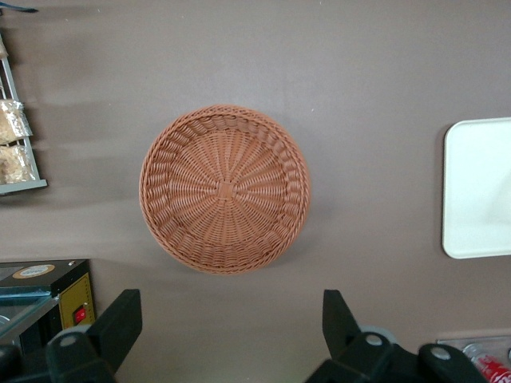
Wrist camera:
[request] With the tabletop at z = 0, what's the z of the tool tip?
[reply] 42.4 centimeters
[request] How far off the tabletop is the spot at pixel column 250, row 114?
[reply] 5.6 centimeters
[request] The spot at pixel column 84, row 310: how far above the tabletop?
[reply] 4.4 centimeters
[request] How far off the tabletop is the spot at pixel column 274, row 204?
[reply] 1.5 centimeters
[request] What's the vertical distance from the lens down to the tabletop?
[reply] 57.7 centimeters
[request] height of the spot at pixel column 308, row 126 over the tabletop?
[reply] 0.0 centimeters
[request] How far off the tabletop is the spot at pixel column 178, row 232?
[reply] 2.2 centimeters
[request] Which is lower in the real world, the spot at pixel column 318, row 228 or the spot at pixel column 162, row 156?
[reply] The spot at pixel column 318, row 228
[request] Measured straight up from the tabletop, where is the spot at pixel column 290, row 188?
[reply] 2.6 centimeters
